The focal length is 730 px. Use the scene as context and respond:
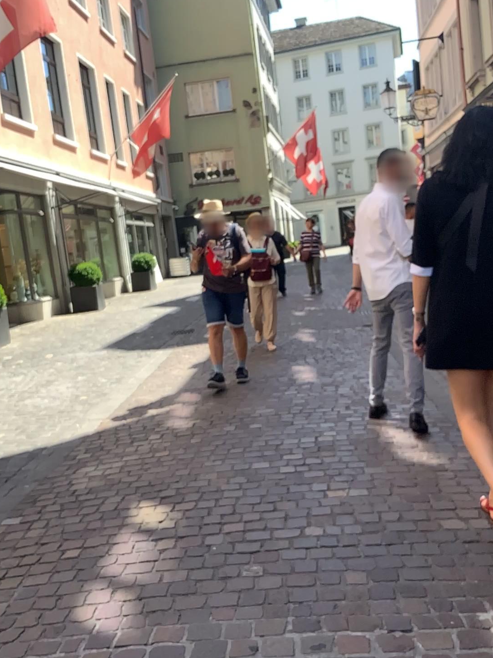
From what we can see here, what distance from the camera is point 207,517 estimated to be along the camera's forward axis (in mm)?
3432

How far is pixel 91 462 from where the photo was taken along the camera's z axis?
4578 millimetres

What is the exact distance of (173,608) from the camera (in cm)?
258

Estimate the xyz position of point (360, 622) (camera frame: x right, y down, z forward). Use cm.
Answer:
(37, 96, 238)

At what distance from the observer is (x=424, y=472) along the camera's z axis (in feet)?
12.5

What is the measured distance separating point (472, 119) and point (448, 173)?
8.5 inches

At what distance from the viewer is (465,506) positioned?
10.9ft

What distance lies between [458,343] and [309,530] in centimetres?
103

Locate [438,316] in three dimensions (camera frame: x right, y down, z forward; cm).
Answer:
(77, -5, 292)

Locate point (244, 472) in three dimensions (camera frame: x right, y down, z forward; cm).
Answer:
(-1, 80, 407)

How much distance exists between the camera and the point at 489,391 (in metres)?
2.91

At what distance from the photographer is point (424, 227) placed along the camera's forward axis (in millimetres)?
2933

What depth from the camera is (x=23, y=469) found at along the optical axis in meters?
4.57

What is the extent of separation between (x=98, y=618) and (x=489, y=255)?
1.98m

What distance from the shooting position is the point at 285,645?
2.27m

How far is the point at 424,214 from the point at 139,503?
202 cm
